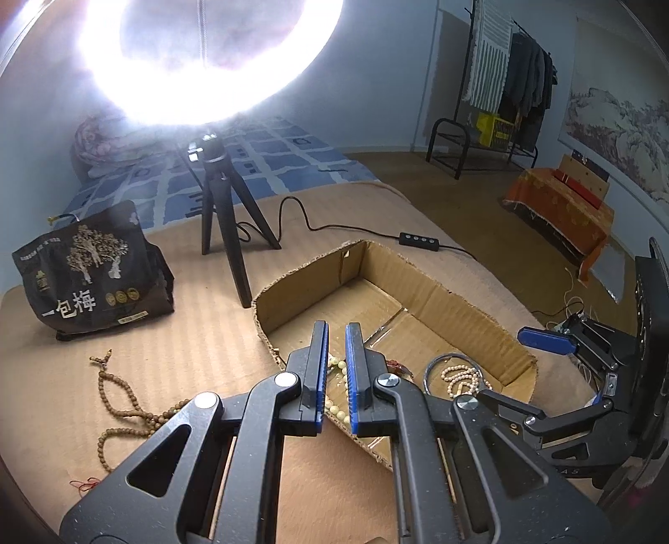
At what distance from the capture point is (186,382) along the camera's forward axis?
0.705 ft

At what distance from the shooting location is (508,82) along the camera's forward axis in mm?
1295

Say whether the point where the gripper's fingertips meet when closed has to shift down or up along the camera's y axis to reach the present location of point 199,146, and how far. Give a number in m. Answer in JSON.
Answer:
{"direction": "up", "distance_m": 0.160}

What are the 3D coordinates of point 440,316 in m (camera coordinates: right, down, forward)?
(0.119, 0.059, 0.273)

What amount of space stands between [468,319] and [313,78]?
1.58 metres

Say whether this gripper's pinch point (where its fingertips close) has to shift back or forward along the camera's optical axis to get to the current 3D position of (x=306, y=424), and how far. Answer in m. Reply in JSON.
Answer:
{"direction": "back", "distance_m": 0.066}

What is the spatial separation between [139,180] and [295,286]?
695mm

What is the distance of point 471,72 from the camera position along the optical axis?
118.4cm

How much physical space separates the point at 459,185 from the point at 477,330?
60.44 inches

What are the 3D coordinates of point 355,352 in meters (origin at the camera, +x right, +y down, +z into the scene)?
(0.008, 0.034, 0.094)

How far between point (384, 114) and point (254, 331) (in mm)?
1843

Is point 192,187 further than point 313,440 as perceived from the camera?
Yes

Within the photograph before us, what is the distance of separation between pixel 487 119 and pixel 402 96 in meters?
0.70

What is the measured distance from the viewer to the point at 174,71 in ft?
0.50

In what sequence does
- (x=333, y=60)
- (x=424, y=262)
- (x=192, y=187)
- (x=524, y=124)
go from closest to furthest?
(x=424, y=262) → (x=192, y=187) → (x=333, y=60) → (x=524, y=124)

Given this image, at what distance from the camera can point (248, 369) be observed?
0.24 metres

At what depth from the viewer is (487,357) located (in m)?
0.24

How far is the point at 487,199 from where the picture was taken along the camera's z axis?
1411 mm

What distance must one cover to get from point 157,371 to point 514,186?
69.50 inches

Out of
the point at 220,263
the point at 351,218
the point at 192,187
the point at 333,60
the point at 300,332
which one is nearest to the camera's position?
the point at 300,332

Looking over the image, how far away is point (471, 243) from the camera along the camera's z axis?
1.04m

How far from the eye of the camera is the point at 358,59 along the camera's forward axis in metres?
1.26

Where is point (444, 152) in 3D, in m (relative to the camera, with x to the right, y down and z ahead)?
(0.977, -1.001, 2.014)

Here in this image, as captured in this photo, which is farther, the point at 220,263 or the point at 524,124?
the point at 524,124

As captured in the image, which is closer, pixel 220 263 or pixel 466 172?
pixel 220 263

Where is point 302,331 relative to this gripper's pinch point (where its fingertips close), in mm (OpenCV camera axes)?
(-35, 39, 142)

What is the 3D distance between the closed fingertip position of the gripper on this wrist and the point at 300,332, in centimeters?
15.1
